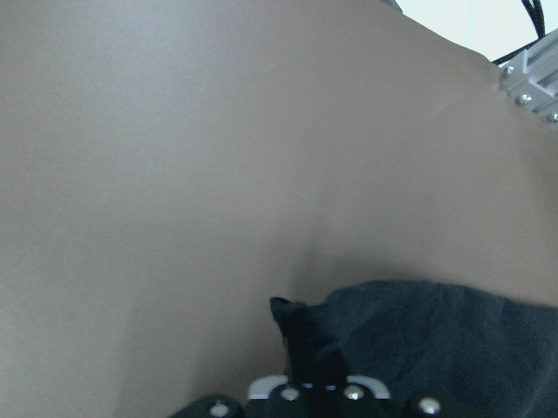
farther from lens, the surface at (x=373, y=115) or the surface at (x=125, y=294) ... surface at (x=373, y=115)
the surface at (x=298, y=280) z distance from camera (centimeters) ... 21.8
estimated depth of the surface at (x=231, y=158) (centimeters) ... 23.4
the surface at (x=101, y=60) camera range (centimeters) ... 22.5
the surface at (x=200, y=139) z distance from camera (centimeters) ... 23.1
depth to the surface at (x=141, y=117) (centimeters) ... 22.2
estimated 3D distance, the surface at (x=298, y=280) to the surface at (x=373, y=115) (centimeters) ... 13.7
